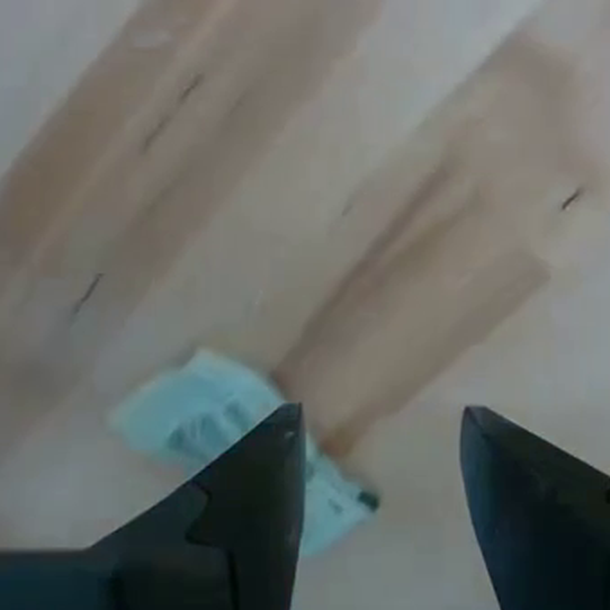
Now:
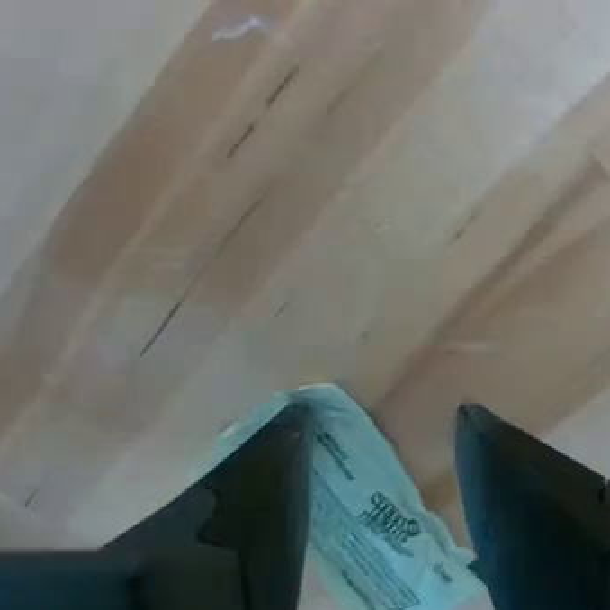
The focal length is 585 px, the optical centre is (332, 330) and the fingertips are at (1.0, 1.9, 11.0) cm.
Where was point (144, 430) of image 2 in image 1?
[65, 395]
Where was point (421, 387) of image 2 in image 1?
[314, 352]
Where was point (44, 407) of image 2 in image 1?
out of view
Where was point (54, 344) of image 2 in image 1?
out of view
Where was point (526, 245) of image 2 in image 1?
[400, 224]
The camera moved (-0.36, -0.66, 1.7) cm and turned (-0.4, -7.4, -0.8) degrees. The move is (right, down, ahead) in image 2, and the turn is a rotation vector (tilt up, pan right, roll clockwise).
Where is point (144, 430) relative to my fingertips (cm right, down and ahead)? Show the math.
Match in image 1: (65, 395)
Lens distortion: small
With the camera's turn undone = (65, 395) rotated by (0.4, 7.4, 0.8) degrees = (151, 385)
Shift in y = 385 − 430 = -45 px
Pixels from centre = 385 − 330 = 55 px
Depth = (focal length × move down − pixels from centre × move ahead) ÷ shift = (585 × (-0.66) − 55 × 1.7) ÷ (-45) = (-386.1 − 93.5) ÷ (-45) = -479.6 ÷ (-45) = 10.7 cm
Right of the camera = (x − centre x) × depth ÷ focal length = (144 − 332) × 10.7 ÷ 585 = -3.4 cm
Down from the camera = (y − centre y) × depth ÷ focal length = (430 − 330) × 10.7 ÷ 585 = 1.8 cm
Offset = (right, down, depth) − fingertips = (-3.4, 1.8, 10.7) − (1.0, 1.9, 11.0) = (-4.4, -0.1, -0.3) cm
Would closing now pinch that exact spot? maybe
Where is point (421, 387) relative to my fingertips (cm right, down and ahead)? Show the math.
Match in image 1: (314, 352)
Lens distortion: small
With the camera's turn undone = (314, 352) rotated by (0.4, 7.4, 0.8) degrees = (389, 348)
Shift in y = 348 − 387 = -39 px
Pixels from centre = 348 − 330 = 18 px
Depth = (focal length × move down − pixels from centre × move ahead) ÷ shift = (585 × (-0.66) − 18 × 1.7) ÷ (-39) = (-386.1 − 30.6) ÷ (-39) = -416.7 ÷ (-39) = 10.7 cm
Right of the camera = (x − centre x) × depth ÷ focal length = (421 − 332) × 10.7 ÷ 585 = 1.6 cm
Down from the camera = (y − centre y) × depth ÷ focal length = (387 − 330) × 10.7 ÷ 585 = 1.0 cm
Offset = (right, down, depth) − fingertips = (1.6, 1.0, 10.7) − (1.0, 1.9, 11.0) = (0.6, -0.9, -0.3) cm
Would closing now pinch that exact spot? yes
